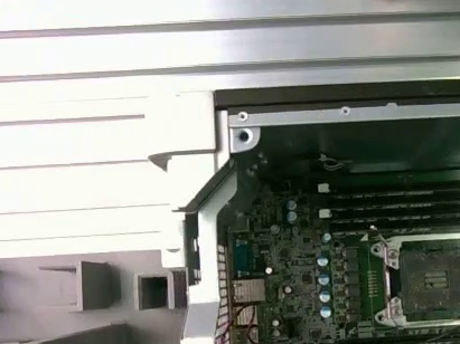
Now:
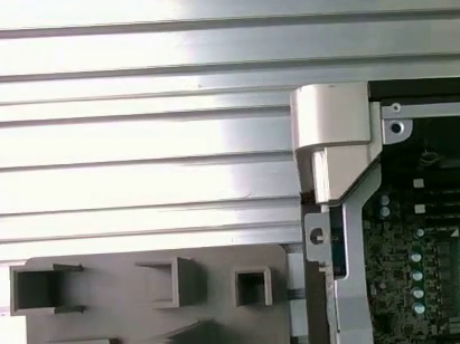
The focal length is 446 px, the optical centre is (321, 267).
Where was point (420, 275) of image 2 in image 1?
[326, 279]
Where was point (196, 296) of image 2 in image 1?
[108, 299]
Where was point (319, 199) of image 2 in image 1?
[171, 206]
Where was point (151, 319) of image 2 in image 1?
[65, 322]
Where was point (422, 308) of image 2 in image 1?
[328, 313]
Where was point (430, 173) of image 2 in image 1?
[341, 178]
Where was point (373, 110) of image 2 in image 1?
[220, 118]
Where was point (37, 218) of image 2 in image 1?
out of view
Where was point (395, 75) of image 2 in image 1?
[311, 80]
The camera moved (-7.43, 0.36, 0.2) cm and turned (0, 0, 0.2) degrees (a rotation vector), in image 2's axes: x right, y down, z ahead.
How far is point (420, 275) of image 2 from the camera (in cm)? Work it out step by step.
Match in image 1: (326, 279)
Lens distortion: small
With the camera's turn undone = (326, 279) rotated by (0, 0, -0.2) degrees = (326, 279)
Parallax in x = 326 − 420 = -94 px
Pixels from centre = 326 − 321 = 5 px
Depth = (focal length × move right − pixels from centre × move ahead) / parallax = (446 × (-7.43) − 5 × 0.2) / (-94) = (-3313.78 − 1) / (-94) = -3314.78 / (-94) = 35.3 cm
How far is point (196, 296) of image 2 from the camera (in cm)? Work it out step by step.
Match in image 1: (108, 299)
Lens distortion: small
With the camera's turn undone = (108, 299) rotated by (0, 0, -0.2) degrees = (108, 300)
Parallax in x = 108 − 196 = -88 px
Pixels from centre = 108 − 321 = -213 px
Depth = (focal length × move right − pixels from centre × move ahead) / parallax = (446 × (-7.43) − (-213) × 0.2) / (-88) = (-3313.78 − (-42.6)) / (-88) = -3271.18 / (-88) = 37.2 cm
